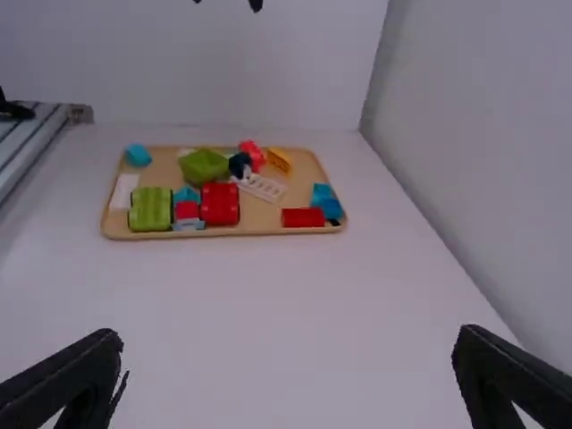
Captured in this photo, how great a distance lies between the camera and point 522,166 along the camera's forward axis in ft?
1.501

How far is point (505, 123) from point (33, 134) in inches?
30.41

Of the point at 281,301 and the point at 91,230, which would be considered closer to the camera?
the point at 281,301

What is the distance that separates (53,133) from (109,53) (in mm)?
194

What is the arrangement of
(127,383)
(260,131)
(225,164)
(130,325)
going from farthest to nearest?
(260,131), (225,164), (130,325), (127,383)

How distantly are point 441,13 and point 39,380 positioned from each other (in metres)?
0.734

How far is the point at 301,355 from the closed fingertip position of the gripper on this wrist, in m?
0.313

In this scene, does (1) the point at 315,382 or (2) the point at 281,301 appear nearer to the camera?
(1) the point at 315,382

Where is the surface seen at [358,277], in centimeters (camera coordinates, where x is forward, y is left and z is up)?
(49.0, -10.0, -8.2)

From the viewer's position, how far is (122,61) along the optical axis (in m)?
0.705

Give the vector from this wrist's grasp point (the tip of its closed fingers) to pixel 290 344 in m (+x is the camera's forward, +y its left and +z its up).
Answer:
(0.299, -0.003, -0.107)

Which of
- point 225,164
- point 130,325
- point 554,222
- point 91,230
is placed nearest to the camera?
point 130,325

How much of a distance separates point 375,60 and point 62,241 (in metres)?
0.747

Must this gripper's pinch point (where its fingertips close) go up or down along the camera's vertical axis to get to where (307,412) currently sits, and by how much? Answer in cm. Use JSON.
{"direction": "down", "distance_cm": 15.3}

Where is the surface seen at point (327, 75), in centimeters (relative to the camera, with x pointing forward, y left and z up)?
(80.1, -9.3, 32.8)

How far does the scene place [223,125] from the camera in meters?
0.825

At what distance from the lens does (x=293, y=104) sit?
32.58 inches

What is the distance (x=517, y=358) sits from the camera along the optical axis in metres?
0.071

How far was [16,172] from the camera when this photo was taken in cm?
53.0

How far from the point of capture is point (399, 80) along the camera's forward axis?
739 millimetres

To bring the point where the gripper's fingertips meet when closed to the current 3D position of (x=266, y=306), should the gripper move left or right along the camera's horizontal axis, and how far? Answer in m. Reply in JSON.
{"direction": "left", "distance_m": 0.026}

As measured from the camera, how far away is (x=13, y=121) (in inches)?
25.58

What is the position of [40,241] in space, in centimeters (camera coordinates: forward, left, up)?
(46.9, 33.3, -3.1)

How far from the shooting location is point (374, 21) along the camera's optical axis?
0.748 metres

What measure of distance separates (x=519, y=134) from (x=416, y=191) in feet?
0.789

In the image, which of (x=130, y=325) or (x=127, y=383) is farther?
(x=130, y=325)

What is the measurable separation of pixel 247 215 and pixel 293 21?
440mm
